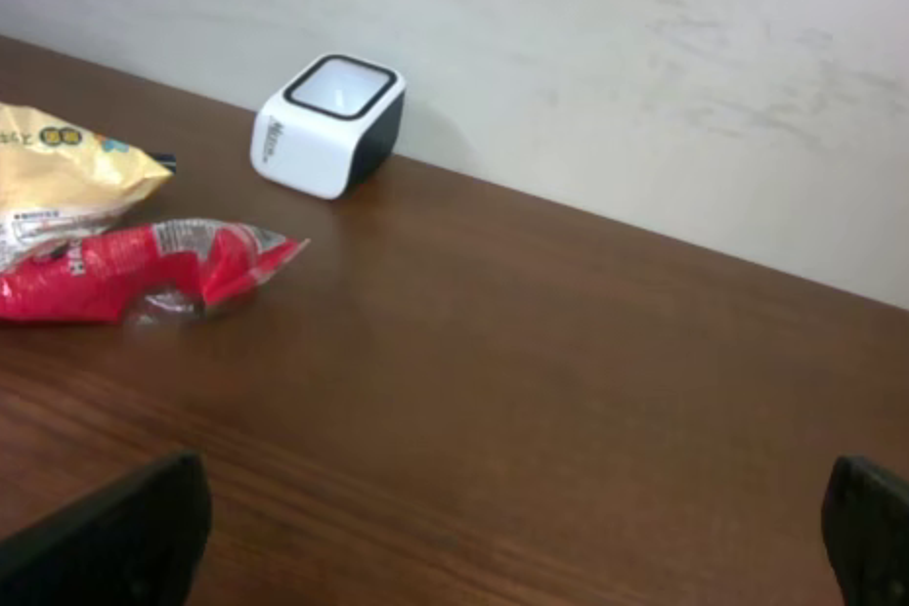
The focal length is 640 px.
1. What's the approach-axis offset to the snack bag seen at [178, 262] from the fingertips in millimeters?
About 231 millimetres
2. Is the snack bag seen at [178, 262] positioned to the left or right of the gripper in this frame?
Left
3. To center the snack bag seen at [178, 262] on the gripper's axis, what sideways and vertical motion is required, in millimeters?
Left 181 millimetres and down 74 millimetres
